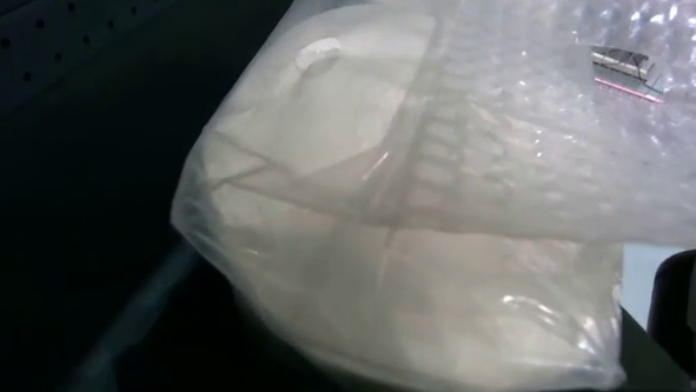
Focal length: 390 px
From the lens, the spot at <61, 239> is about two hundred eleven millimetres away.
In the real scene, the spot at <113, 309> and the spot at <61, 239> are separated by fifty-four millimetres, point to point.
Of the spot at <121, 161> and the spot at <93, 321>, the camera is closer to the spot at <93, 321>.
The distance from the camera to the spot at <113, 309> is one hundred ninety-five millimetres.
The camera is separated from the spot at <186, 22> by three hundred thirty-six millimetres.
